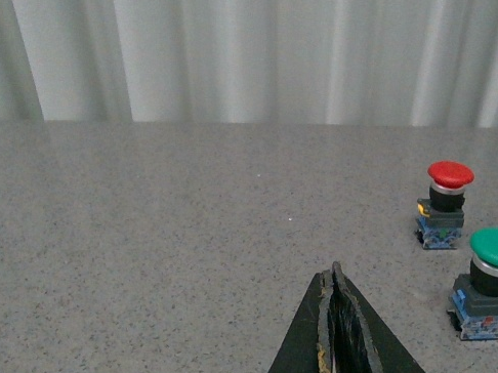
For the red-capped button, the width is 0.037 metres.
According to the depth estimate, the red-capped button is 0.356 metres from the camera.
